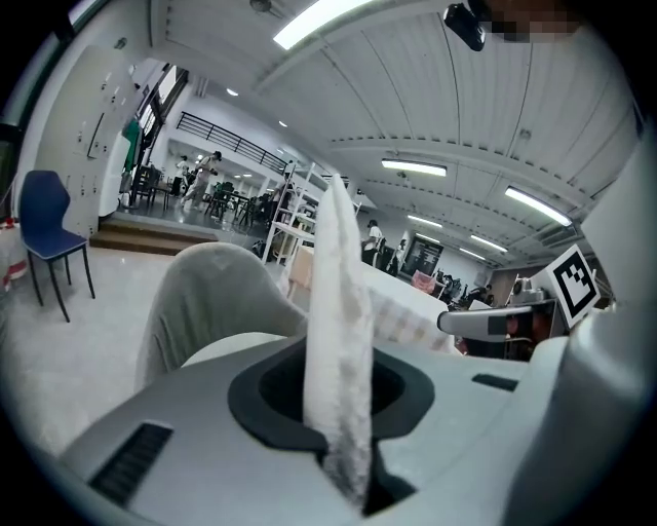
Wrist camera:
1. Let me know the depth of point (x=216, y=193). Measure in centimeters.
Looks like 313.6 cm.
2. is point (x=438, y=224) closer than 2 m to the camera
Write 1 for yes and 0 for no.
0
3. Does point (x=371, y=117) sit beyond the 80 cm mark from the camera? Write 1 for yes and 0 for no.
1
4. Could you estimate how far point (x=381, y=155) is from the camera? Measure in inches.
Point (x=381, y=155) sits about 108.9 in away.
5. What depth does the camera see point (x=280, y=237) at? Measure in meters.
2.883 m.
